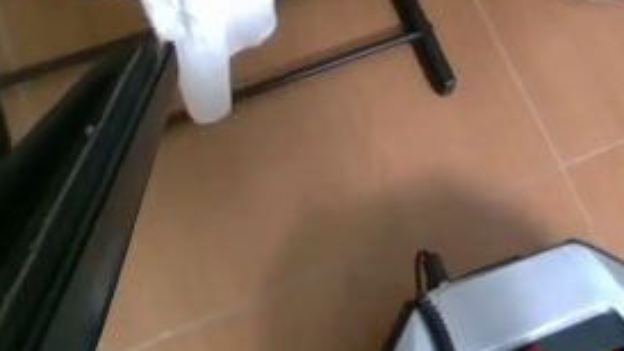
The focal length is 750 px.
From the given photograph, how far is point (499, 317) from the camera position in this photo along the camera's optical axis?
969 mm

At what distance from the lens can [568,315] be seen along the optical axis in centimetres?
97.1

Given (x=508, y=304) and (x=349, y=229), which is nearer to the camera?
(x=508, y=304)

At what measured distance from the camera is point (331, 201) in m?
1.31

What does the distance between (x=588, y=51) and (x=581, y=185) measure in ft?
0.91

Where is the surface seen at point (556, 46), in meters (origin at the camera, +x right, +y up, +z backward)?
(0.479, 0.251, -1.391)

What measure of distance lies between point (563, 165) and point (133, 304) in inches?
30.73

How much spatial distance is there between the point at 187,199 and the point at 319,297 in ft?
0.92

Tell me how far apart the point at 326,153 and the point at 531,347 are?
1.714 feet

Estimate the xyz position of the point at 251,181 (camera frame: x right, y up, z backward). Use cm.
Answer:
(-10.1, -0.6, -131.9)

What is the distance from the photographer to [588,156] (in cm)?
132.8

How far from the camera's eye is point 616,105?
1357mm

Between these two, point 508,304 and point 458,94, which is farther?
point 458,94

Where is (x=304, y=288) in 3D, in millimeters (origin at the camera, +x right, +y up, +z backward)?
(-9, -183, -1267)

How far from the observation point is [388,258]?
4.195 ft

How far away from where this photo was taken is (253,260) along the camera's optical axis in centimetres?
128.0

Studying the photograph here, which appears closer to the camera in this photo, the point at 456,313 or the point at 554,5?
the point at 456,313

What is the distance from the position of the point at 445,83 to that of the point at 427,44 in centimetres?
8.1

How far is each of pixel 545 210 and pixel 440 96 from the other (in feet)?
0.92

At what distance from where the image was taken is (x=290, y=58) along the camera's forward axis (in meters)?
1.38

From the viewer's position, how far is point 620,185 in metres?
1.31
